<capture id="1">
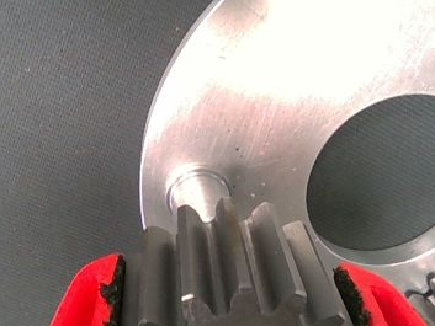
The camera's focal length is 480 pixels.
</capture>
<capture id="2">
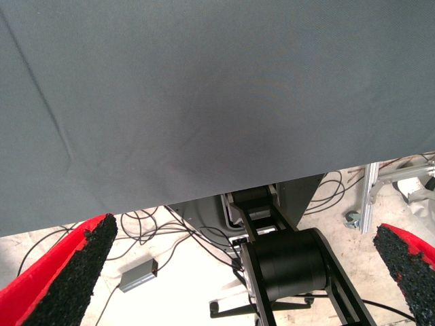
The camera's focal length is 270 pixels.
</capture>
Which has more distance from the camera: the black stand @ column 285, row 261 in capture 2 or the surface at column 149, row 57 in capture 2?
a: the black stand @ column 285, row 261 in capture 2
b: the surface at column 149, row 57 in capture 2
a: the black stand @ column 285, row 261 in capture 2
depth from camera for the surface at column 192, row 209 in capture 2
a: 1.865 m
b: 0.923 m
b: 0.923 m
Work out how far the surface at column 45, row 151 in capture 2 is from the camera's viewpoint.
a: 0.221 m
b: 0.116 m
a: 0.221 m
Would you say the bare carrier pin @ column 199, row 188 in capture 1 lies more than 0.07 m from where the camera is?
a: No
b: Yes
b: Yes
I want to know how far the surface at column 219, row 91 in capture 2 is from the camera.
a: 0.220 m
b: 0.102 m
a: 0.220 m
